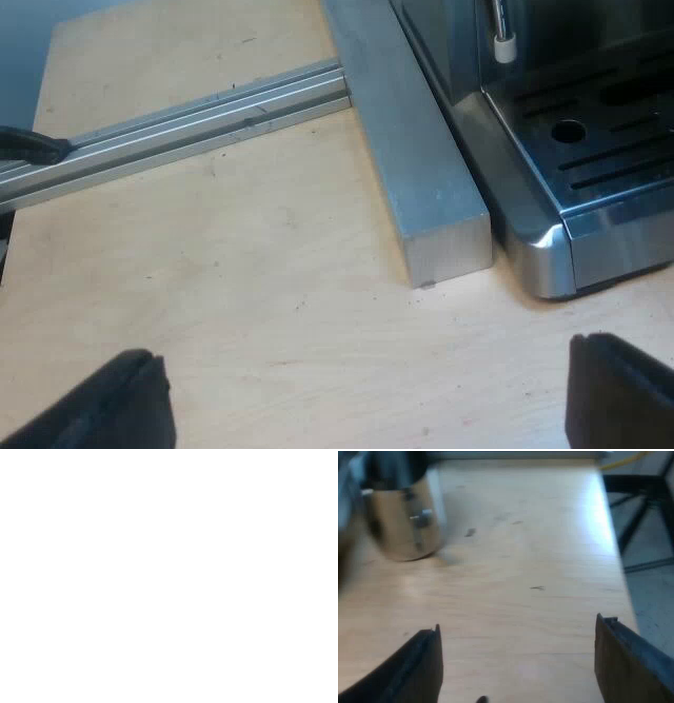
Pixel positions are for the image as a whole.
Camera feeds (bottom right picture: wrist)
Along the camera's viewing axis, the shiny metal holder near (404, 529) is 11.8 inches out.
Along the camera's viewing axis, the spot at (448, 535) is 14.2 inches out.
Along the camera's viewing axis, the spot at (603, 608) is 12.3 inches out.
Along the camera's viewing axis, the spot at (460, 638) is 11.5 inches out.
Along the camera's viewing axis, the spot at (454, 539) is 14.1 inches out.
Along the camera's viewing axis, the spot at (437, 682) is 4.4 inches out.
